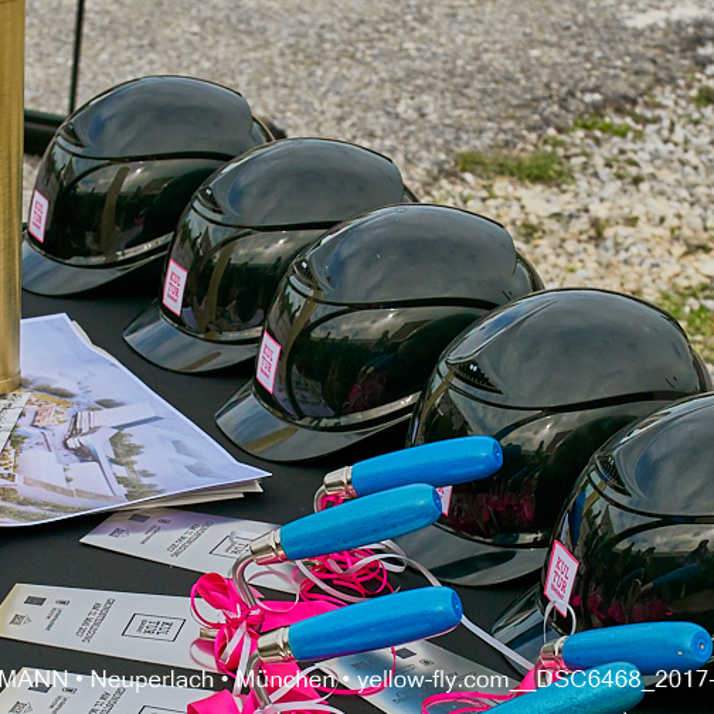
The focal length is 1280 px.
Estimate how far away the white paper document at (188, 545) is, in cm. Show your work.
Endpoints: (83, 537), (298, 588)
Real size ≈ 24.4 cm
Size in pixels = sqrt((298 - 83)^2 + (588 - 537)^2) = 221 px
Depth = focal length * real size / size in pixels = 1280 * 24.4 / 221 = 141.3 cm
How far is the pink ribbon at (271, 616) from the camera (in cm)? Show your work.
Endpoints: (220, 672), (331, 603)
Real size ≈ 12.9 cm
Size in pixels = sqrt((331 - 220)^2 + (672 - 603)^2) = 131 px
Depth = focal length * real size / size in pixels = 1280 * 12.9 / 131 = 126.0 cm
